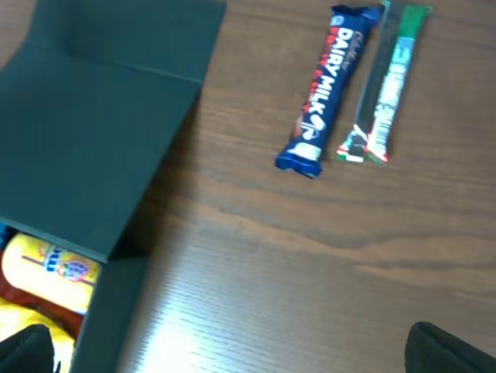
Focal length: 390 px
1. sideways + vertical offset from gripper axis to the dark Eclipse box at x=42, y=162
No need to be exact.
15cm to the left, 3cm down
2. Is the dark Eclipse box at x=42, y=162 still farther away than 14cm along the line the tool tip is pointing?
Yes
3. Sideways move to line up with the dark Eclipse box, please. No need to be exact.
15cm to the left
